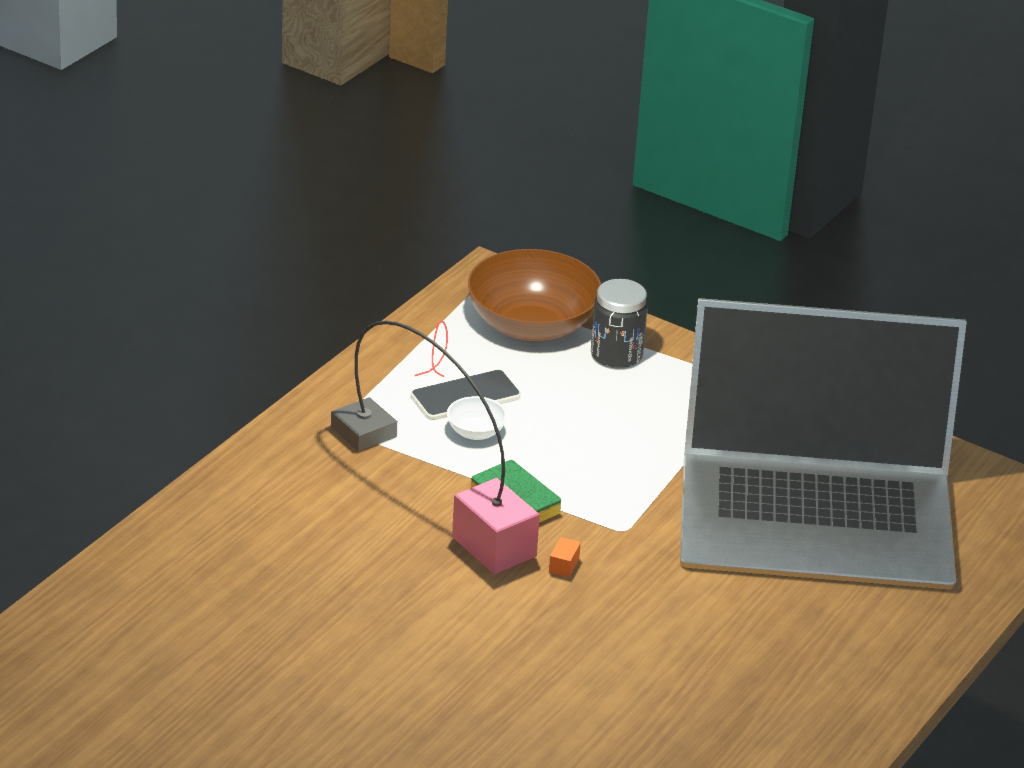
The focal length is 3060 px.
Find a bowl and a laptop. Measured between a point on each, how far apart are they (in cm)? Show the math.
Bowl: at (533, 293), depth ~ 447.7 cm
Laptop: at (821, 444), depth ~ 415.8 cm
Offset across the image ~ 44.5 cm
Depth offset = 447.7 - 415.8 = 31.9 cm
Distance = sqrt(offset across the image**2 + depth offset**2) = sqrt(44.5**2 + 31.9**2) = 54.8 cm
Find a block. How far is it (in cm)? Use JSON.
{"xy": [564, 557], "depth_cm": 394.9}
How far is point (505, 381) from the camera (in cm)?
429.6
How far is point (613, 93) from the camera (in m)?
6.728
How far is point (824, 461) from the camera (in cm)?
416.6
